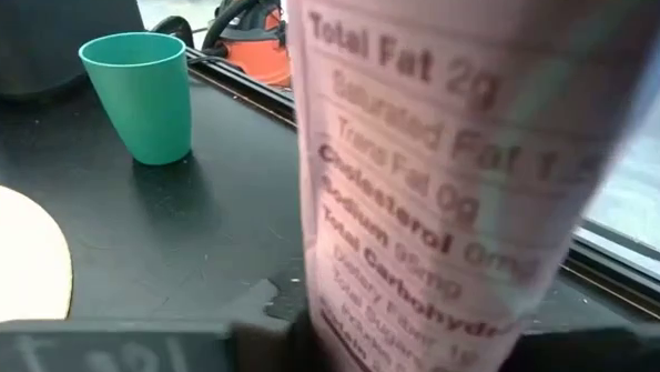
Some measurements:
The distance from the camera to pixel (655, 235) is 150 centimeters.
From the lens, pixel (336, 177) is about 6 centimeters away.
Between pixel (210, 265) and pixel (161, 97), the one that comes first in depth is pixel (210, 265).
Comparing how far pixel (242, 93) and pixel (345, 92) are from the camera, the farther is pixel (242, 93).
